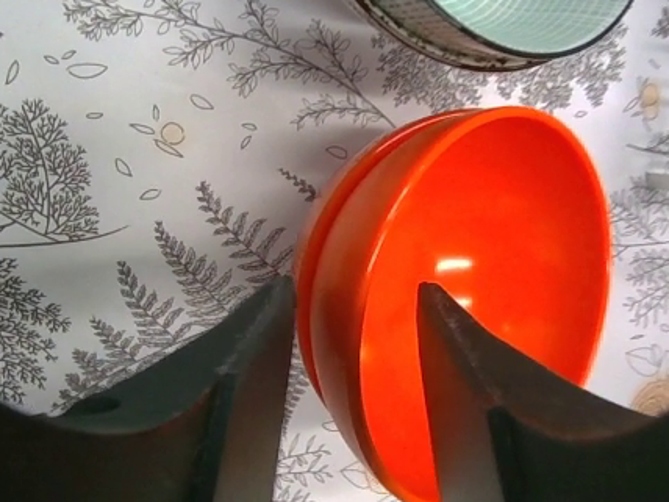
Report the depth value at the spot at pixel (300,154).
Its depth is about 0.220 metres.
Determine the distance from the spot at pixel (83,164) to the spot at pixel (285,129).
Looks like 0.067 metres.
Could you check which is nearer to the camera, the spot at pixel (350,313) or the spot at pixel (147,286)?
The nearer one is the spot at pixel (350,313).
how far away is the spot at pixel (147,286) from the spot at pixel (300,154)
Roughly 0.070 metres in a straight line.
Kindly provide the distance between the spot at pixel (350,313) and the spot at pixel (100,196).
I get 0.109 metres.
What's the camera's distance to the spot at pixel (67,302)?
It's about 0.204 metres away.
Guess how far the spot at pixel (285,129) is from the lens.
Approximately 0.217 metres.
